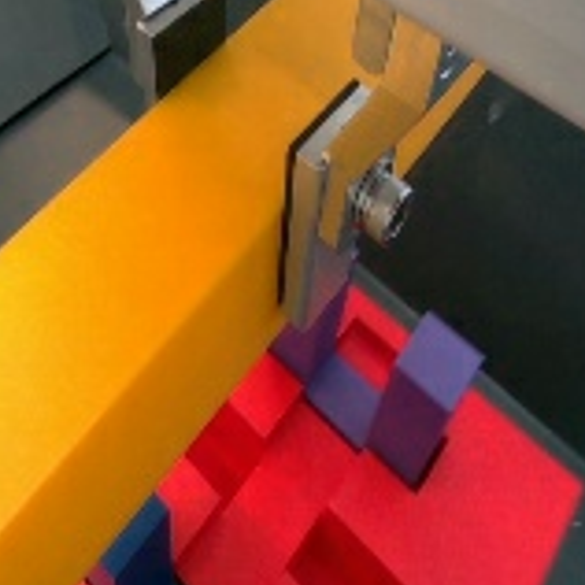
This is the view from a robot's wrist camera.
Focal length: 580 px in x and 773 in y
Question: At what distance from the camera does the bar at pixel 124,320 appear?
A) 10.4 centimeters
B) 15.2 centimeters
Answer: A

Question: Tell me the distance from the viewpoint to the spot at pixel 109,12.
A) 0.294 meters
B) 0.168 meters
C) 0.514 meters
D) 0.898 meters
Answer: C

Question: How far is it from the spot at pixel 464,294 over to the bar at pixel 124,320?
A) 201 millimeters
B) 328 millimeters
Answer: B

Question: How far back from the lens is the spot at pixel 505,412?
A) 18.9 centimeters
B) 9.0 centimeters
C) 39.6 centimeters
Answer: C

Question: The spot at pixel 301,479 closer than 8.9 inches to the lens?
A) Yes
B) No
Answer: B

